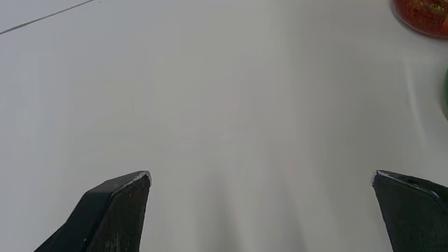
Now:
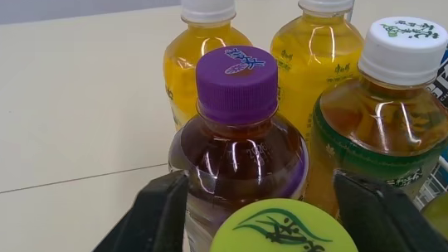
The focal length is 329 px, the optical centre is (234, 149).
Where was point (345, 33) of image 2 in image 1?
out of view
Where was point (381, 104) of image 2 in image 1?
out of view
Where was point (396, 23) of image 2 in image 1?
out of view
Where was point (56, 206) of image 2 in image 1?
out of view
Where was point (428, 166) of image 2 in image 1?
out of view
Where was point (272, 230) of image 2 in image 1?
moved
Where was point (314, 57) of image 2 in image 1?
out of view
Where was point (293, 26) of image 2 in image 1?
out of view
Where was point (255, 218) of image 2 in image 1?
out of view
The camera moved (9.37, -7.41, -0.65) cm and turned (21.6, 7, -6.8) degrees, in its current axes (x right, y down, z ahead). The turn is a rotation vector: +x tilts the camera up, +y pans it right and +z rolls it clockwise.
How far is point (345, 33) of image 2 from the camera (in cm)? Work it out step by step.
In image 1: out of view, so can't triangulate
Estimated depth ≈ 18.9 cm
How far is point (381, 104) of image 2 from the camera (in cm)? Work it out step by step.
In image 1: out of view, so can't triangulate
Estimated depth ≈ 13.8 cm
